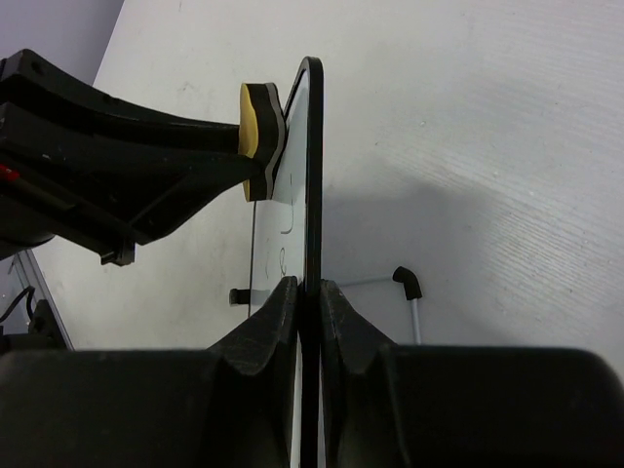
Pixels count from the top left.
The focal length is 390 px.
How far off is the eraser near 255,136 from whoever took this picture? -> 194 millimeters.
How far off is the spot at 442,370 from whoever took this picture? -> 33 millimeters.
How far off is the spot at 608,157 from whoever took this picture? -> 207 millimeters.
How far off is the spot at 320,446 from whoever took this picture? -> 118 millimeters.
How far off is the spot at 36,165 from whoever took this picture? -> 169 millimeters.
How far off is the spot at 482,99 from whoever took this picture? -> 253 millimeters.
